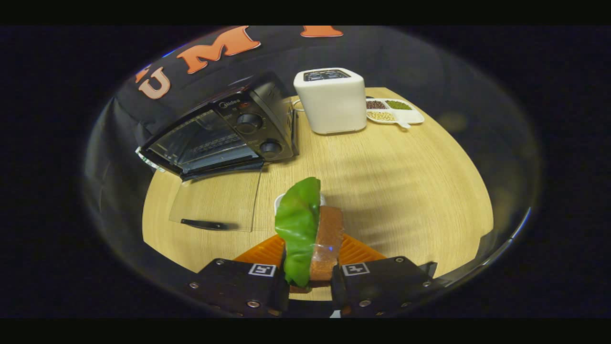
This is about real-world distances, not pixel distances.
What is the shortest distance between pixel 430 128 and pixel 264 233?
43.0 centimetres

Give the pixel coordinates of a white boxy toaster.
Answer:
(330, 100)

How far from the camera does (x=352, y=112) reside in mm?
265

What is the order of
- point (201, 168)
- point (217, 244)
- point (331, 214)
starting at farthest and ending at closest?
point (201, 168)
point (217, 244)
point (331, 214)

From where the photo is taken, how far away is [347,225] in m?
0.210

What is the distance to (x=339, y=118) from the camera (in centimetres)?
27.9

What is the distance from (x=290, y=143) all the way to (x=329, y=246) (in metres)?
0.213

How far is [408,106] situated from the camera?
0.310 meters

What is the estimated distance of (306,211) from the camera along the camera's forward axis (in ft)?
0.353

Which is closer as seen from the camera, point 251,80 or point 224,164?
point 251,80

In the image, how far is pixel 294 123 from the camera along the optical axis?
1.068ft

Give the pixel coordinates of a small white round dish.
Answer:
(278, 202)

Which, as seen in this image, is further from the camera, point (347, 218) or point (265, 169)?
point (265, 169)

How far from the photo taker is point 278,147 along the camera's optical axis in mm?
247

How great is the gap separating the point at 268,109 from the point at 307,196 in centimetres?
14.8

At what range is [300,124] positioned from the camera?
0.356m

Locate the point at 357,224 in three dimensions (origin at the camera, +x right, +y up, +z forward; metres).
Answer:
(0.068, -0.075, 0.207)

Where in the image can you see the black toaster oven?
(225, 134)

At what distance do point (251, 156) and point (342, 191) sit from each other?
187 mm

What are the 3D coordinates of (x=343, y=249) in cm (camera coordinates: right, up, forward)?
(2.5, -5.9, 10.1)

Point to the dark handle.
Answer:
[205, 224]
